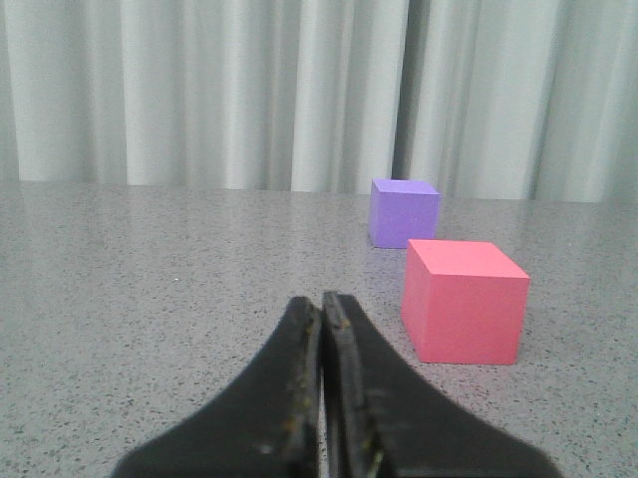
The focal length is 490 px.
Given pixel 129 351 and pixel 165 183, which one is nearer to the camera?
pixel 129 351

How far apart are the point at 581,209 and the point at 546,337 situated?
1.390ft

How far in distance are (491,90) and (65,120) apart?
2.027 feet

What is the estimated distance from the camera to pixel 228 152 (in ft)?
2.31

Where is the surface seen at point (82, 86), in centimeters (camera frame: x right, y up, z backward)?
(-34.2, 18.8, -71.0)

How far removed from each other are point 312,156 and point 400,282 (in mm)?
331

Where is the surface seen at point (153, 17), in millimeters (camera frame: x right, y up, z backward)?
(-223, 267, -658)

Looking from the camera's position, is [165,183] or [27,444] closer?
[27,444]

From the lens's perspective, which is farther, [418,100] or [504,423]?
[418,100]

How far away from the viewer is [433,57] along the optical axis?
2.238ft

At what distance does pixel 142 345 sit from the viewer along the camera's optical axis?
12.18 inches

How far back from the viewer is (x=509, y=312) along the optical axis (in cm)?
29.8

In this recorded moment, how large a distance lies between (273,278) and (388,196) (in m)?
0.15

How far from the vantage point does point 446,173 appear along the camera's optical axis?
75.7 cm

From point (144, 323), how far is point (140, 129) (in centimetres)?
42.0

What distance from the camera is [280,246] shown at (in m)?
0.49

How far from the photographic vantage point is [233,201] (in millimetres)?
645

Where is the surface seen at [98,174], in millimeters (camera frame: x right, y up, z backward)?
(-339, 65, -753)

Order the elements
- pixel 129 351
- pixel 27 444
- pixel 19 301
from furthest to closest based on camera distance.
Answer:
1. pixel 19 301
2. pixel 129 351
3. pixel 27 444

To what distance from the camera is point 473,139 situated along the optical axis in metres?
0.75

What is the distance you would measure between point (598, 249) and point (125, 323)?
0.48m

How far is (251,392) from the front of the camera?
75mm

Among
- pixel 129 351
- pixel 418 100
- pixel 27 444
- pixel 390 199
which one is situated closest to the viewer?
pixel 27 444
